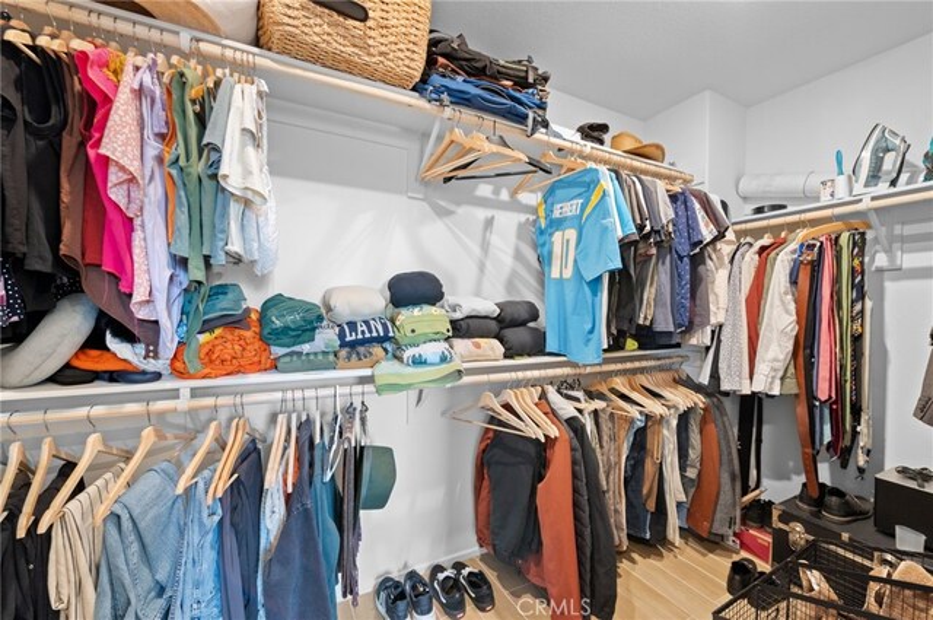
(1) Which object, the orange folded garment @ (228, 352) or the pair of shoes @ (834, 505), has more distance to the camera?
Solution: That's the pair of shoes.
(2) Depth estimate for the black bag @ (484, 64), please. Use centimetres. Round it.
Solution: Roughly 153 cm from the viewpoint.
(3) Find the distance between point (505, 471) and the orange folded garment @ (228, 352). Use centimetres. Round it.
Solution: I get 97 cm.
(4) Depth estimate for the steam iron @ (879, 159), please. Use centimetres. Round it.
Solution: Estimated at 175 cm.
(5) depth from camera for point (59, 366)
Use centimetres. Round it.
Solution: Maybe 106 cm.
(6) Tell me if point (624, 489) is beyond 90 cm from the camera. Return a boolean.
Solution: true
